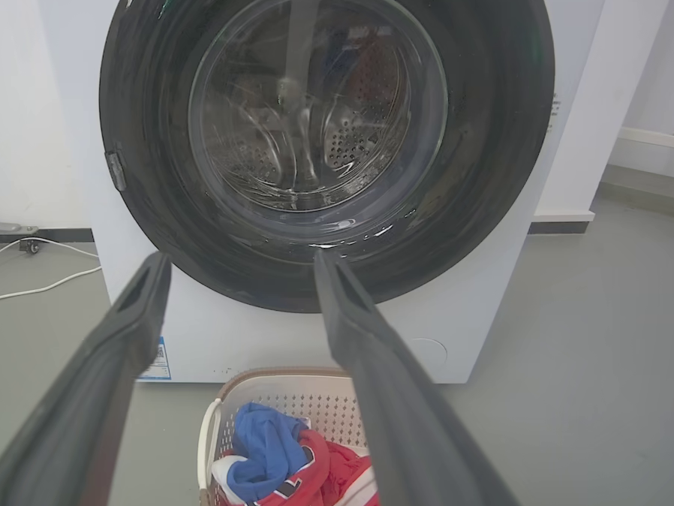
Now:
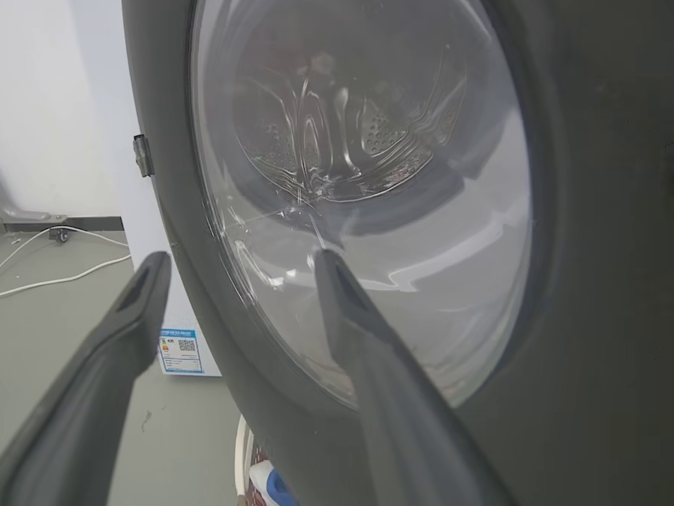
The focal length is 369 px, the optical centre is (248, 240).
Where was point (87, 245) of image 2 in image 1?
[58, 257]
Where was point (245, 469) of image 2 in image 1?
[208, 464]
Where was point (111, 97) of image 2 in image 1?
[82, 113]
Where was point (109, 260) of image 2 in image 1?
[80, 271]
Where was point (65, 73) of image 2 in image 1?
[39, 86]
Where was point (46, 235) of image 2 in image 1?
[16, 246]
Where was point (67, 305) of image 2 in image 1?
[37, 316]
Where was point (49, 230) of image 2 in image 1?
[20, 242]
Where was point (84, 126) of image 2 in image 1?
[57, 139]
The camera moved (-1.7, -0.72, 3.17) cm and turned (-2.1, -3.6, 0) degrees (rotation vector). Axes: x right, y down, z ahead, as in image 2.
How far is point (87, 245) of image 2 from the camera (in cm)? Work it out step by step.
In image 1: (58, 257)
Lens distortion: small
With the camera's turn undone = (58, 257) rotated by (2.1, 3.6, 0) degrees = (87, 243)
Parallax in y = 243 − 245 = -2 px, too small to triangulate
Estimated depth ≈ 114.9 cm
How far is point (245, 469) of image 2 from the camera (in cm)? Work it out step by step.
In image 1: (208, 464)
Lens distortion: small
With the camera's turn undone = (208, 464) rotated by (2.1, 3.6, 0) degrees = (232, 445)
Parallax in y = 445 − 469 = -24 px
Pixels from centre = 445 − 240 = 205 px
Depth = (focal length × move down − pixels from centre × move ahead) ÷ parallax = (369 × (-0.72) − 205 × 3.17) ÷ (-24) = (-265.68 − 649.85) ÷ (-24) = -915.53 ÷ (-24) = 38.1 cm
